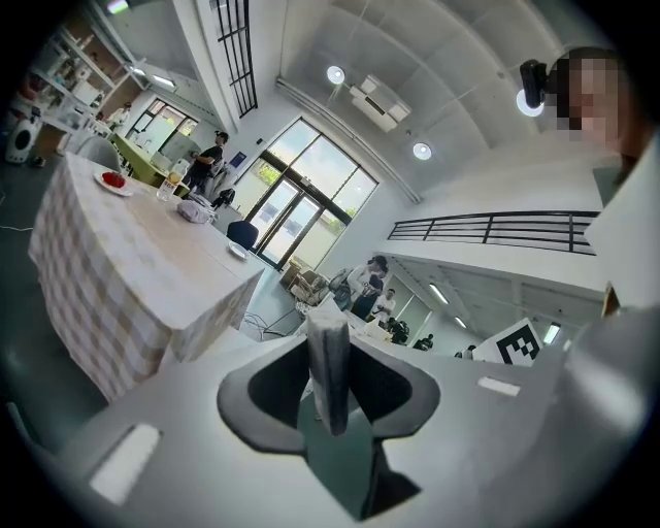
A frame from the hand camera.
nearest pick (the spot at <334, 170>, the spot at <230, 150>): The spot at <230, 150>.
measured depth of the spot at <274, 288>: 10 ft.
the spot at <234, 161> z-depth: 11 ft.
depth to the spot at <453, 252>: 9 ft.
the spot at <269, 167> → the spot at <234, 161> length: 3 ft.
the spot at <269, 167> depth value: 13 ft.
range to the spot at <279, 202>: 14 ft.
